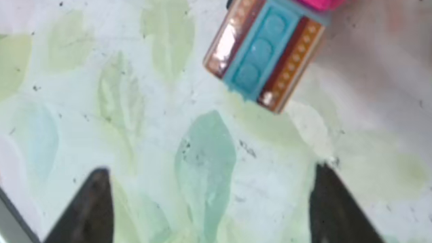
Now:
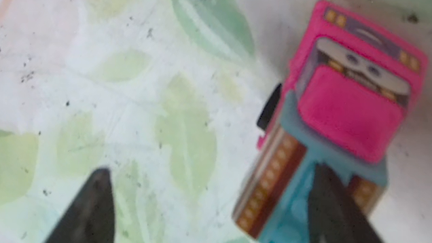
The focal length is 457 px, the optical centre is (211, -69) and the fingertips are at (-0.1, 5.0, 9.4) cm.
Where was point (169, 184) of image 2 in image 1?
[150, 70]
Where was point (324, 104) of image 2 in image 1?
out of view
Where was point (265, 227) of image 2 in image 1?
[229, 67]
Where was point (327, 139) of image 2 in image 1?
out of view
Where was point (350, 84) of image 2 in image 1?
out of view
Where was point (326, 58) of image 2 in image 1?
out of view
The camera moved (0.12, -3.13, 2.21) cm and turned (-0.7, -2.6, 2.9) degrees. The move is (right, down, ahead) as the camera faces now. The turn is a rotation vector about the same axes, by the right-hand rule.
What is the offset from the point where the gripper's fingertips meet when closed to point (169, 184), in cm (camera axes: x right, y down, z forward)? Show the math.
Match in image 1: (150, 70)
Lens distortion: small
With the camera's turn undone = (150, 70) rotated by (0.7, 2.6, -2.9) degrees = (178, 66)
Parallax in y = 66 − 184 = -118 px
Pixels from centre = 66 − (-69) = 135 px
Depth = (focal length × move down − pixels from centre × move ahead) / parallax = (457 × (-3.13) − 135 × 2.21) / (-118) = (-1430.41 − 298.35) / (-118) = -1728.76 / (-118) = 14.7 cm
Right of the camera ≈ -1.3 cm
Down from the camera ≈ 7.6 cm
From the fingertips = (right, down, depth) − fingertips = (-1.3, 7.6, 14.7) − (-0.1, 5.0, 9.4) = (-1.2, 2.6, 5.3) cm
Would closing now pinch that exact spot? no
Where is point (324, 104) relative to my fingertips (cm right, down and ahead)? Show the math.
Match in image 1: out of view, so can't triangulate
Depth ≈ 9.9 cm
Right of the camera ≈ 2.4 cm
Down from the camera ≈ 3.5 cm
From the fingertips = (right, down, depth) − fingertips = (2.4, 3.5, 9.9) − (-0.1, 5.0, 9.4) = (2.5, -1.5, 0.5) cm
Would closing now pinch that exact spot? maybe
